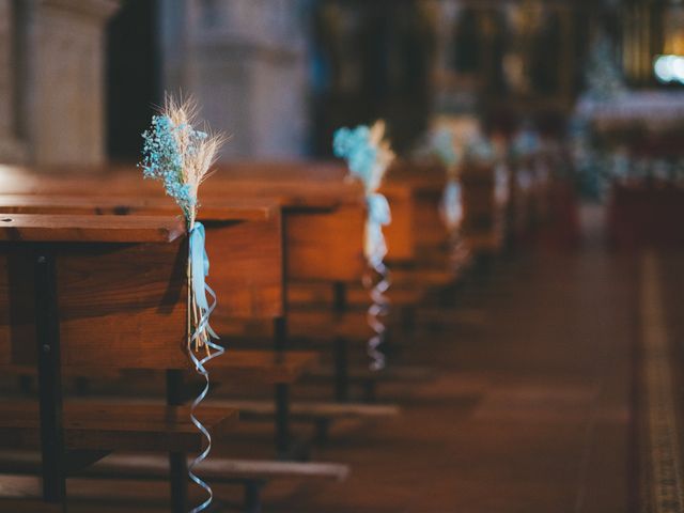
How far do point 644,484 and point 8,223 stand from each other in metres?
2.11

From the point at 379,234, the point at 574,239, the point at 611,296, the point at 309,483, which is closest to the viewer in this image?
the point at 309,483

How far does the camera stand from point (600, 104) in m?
17.9

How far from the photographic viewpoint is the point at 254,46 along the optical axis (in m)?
12.3

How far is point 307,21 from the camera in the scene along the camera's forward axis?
17.2 metres

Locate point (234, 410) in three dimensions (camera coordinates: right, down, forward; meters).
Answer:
(-0.26, 0.37, 2.79)

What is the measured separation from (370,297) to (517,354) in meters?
1.19

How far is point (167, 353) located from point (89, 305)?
209mm

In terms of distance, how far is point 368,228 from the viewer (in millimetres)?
4223

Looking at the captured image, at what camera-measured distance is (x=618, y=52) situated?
62.9ft

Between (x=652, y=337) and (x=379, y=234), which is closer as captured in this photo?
(x=379, y=234)

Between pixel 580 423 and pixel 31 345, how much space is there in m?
2.37

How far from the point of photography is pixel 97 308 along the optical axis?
2.64 metres

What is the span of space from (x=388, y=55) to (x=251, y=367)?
1476cm

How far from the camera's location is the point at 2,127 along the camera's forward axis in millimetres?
6203

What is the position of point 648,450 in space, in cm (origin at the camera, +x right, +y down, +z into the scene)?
(104, 66, 396)

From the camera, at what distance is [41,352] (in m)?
2.53

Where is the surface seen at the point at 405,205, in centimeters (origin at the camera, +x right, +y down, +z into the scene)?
(28, -23, 521)

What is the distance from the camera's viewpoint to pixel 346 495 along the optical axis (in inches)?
138

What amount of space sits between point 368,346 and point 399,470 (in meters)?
1.66

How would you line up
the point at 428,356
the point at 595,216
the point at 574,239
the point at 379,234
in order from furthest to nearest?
the point at 595,216, the point at 574,239, the point at 428,356, the point at 379,234

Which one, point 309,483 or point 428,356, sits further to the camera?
point 428,356

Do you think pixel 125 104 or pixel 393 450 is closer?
pixel 393 450
